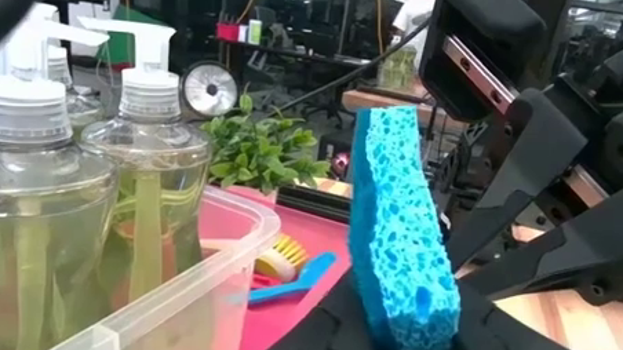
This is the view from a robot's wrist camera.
Q: Estimate the true distance between the spot at (345, 298) and the spot at (15, 148). In centimeters, please.
A: I'd say 14.7 cm.
Q: Estimate the true distance between the spot at (243, 142) and the spot at (378, 305). In centimeters, please.
A: I'd say 47.2 cm.
Q: Estimate the true distance between the spot at (477, 80) and the spot at (135, 285). In centimeters, please.
A: I'd say 18.9 cm.
Q: Compute the depth of the spot at (243, 142) in camera coordinates. In centimeters, please.
A: Close to 53.0 cm.
Q: Camera-to-spot at (378, 305) range? In centimeters, please.
A: Looks like 7.0 cm.
